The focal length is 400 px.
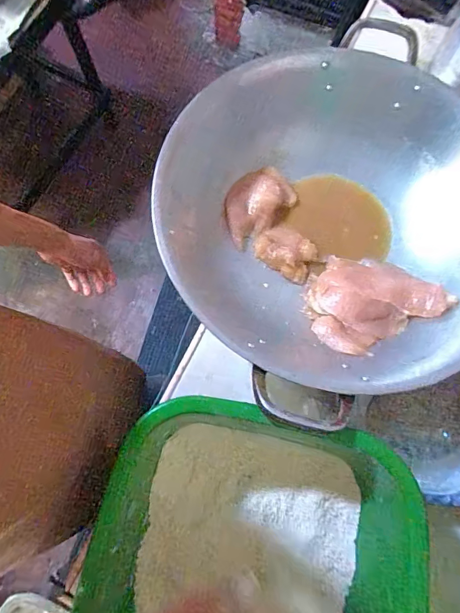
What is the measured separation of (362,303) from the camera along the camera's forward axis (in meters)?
0.504

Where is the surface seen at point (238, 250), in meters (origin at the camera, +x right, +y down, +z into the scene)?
(0.011, -0.078, 0.553)

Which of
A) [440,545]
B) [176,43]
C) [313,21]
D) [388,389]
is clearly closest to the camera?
[388,389]

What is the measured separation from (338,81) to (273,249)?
24.4 cm

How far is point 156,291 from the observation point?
4.668 feet

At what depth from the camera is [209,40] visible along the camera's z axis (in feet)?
5.710

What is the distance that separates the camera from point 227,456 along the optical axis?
1.617 ft

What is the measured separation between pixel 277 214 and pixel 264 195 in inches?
1.27

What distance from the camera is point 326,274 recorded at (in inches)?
21.08

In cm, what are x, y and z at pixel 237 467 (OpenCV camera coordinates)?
(0.8, 19.9, 49.6)

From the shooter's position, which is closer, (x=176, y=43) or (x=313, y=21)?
(x=313, y=21)

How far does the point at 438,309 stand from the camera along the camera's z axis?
50.0 cm

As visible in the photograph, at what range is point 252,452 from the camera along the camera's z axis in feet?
1.619

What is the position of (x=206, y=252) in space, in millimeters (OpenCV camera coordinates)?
(-31, -69, 508)

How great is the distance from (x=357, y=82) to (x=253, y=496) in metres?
0.556

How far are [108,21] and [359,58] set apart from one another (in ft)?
6.237

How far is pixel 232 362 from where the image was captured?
55.0cm

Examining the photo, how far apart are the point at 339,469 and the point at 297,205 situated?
13.73 inches

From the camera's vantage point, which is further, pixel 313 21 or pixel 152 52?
pixel 152 52

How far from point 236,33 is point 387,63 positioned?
136.7cm

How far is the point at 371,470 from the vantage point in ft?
1.461

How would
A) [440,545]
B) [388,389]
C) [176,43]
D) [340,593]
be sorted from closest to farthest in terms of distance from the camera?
[388,389], [340,593], [440,545], [176,43]

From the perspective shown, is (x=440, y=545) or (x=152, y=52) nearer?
(x=440, y=545)
